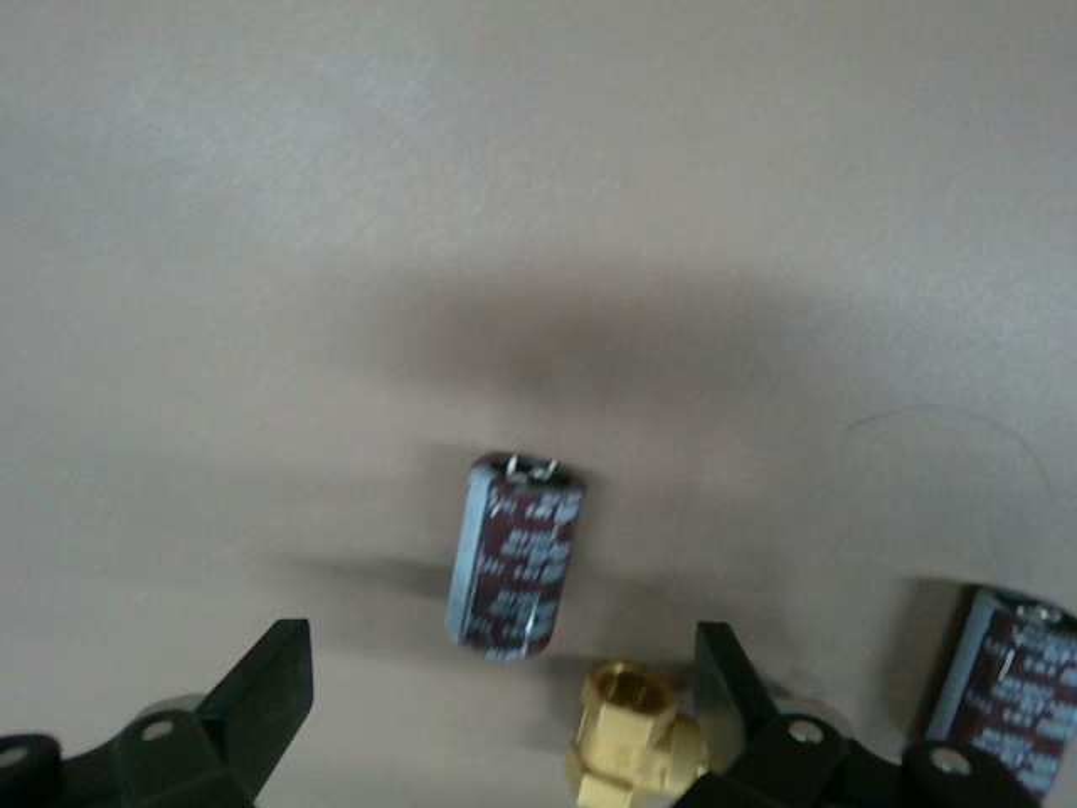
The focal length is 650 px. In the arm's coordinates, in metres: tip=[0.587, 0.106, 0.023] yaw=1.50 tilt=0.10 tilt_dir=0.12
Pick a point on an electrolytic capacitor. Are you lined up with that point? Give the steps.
Electrolytic capacitor: pixel (517, 554)
Going straight down, the gripper lands at: (503, 654)
Offset right in the image ≈ 0.004 m
Offset up in the image ≈ 0.027 m
Image right, in the arm's axes = (cos(yaw), sin(yaw)) = (cos(1.50), sin(1.50)) = (0.071, 0.997)
Image up, in the arm's axes = (-sin(yaw), cos(yaw)) = (-0.997, 0.071)
Move = offset right × image right + offset up × image up = 0.004 × (0.071, 0.997) + 0.027 × (-0.997, 0.071) = (-0.027, 0.006) m
New position = tip + move = (0.587, 0.106) + (-0.027, 0.006) = (0.560, 0.112) m
Length of the move = √((-0.027)² + 0.006²) = 0.028 m
Lined up (within 0.02 m)? 0.028 ≥ 0.02, so no
